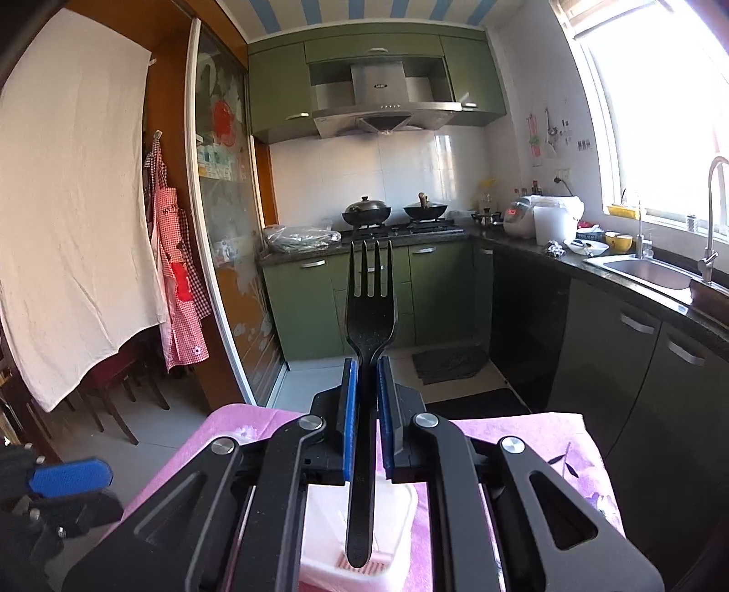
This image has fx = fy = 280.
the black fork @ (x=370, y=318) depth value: 14cm
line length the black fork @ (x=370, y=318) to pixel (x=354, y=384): 4cm
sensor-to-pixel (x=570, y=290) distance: 75cm
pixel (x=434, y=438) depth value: 7cm
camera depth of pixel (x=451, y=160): 196cm
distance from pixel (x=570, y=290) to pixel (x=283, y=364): 174cm
